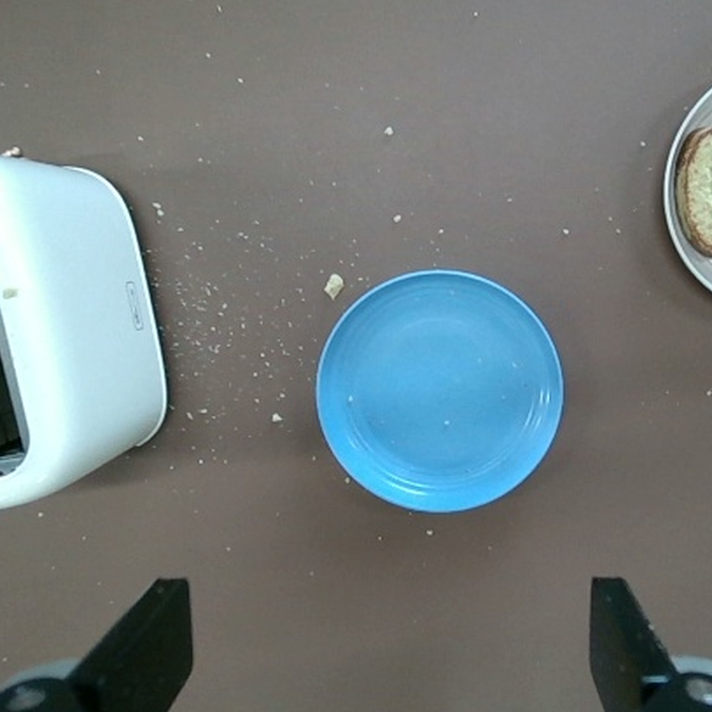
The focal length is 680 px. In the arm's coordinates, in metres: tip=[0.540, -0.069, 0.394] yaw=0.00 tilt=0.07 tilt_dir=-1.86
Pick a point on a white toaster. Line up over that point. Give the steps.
White toaster: pixel (16, 251)
Spot straight below the gripper: (433, 337)
Offset right in the picture ≈ -0.241 m
Offset up in the picture ≈ 0.079 m
Picture right, in the arm's axes = (cos(yaw), sin(yaw)) = (cos(0.00), sin(0.00)) = (1.000, 0.000)
Picture up, in the arm's axes = (-sin(yaw), cos(yaw)) = (0.000, 1.000)
Move = offset right × picture right + offset up × picture up = -0.241 × (1.000, 0.000) + 0.079 × (0.000, 1.000) = (-0.241, 0.079) m
Goal = tip + move = (0.540, -0.069) + (-0.241, 0.079) = (0.299, 0.010) m
Distance to move = √((-0.241)² + 0.079²) = 0.254 m
Lined up before moving (within 0.02 m)? 0.254 ≥ 0.02, so no
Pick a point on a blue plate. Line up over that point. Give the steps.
Blue plate: pixel (439, 373)
Spot straight below the gripper: (433, 337)
Offset right in the picture ≈ 0.004 m
Offset up in the picture ≈ -0.030 m
Picture right, in the arm's axes = (cos(yaw), sin(yaw)) = (cos(0.00), sin(0.00)) = (1.000, 0.000)
Picture up, in the arm's axes = (-sin(yaw), cos(yaw)) = (0.000, 1.000)
Move = offset right × picture right + offset up × picture up = 0.004 × (1.000, 0.000) + (-0.030) × (0.000, 1.000) = (0.004, -0.030) m
Goal = tip + move = (0.540, -0.069) + (0.004, -0.030) = (0.544, -0.099) m
Distance to move = √(0.004² + (-0.030)²) = 0.030 m
Lined up before moving (within 0.02 m)? 0.030 ≥ 0.02, so no
